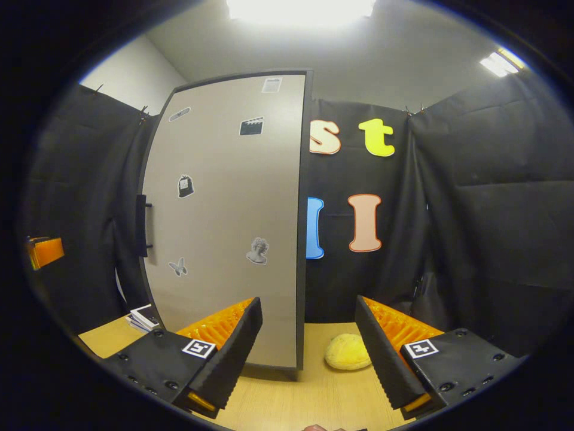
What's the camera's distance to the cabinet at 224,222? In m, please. Roughly 0.336m.
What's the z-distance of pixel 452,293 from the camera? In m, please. 0.411m from the camera.
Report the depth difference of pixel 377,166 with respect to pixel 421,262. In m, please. By about 0.224m.
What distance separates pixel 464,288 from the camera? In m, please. Around 0.361m.
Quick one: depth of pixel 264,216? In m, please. Pixel 264,216 sits about 0.327m away.
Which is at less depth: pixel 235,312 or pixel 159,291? Pixel 235,312 is closest.
